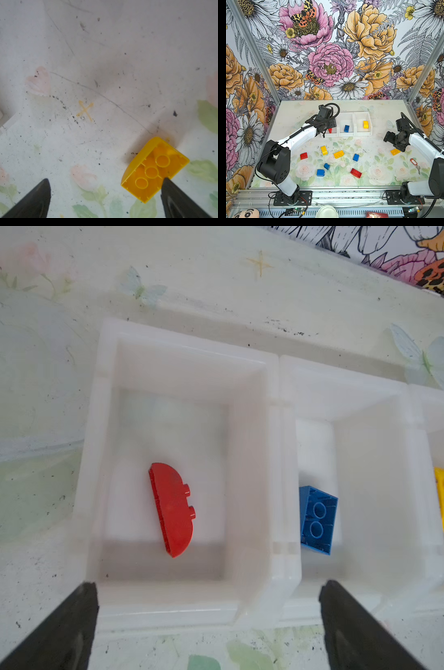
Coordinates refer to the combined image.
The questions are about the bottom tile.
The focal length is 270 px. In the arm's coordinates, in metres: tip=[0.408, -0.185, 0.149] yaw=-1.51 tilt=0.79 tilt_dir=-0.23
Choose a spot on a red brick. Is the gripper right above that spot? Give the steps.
Red brick: pixel (172, 509)
Going straight down, the gripper lands at: (160, 560)
Error right in the picture ≈ 0.003 m
Error up in the picture ≈ 0.035 m
Picture right, in the arm's axes = (cos(yaw), sin(yaw)) = (cos(-1.51), sin(-1.51)) = (0.061, -0.998)
Picture up, in the arm's axes = (-sin(yaw), cos(yaw)) = (0.998, 0.061)
Move = error right · picture right + error up · picture up = 0.003 · (0.061, -0.998) + 0.035 · (0.998, 0.061) = (0.035, -0.001) m
Target = tip + move = (0.408, -0.185) + (0.035, -0.001) = (0.443, -0.186) m
Length of the move = √(0.035² + (-0.001)²) = 0.035 m
Lined up (within 0.02 m)? 0.035 ≥ 0.02, so no
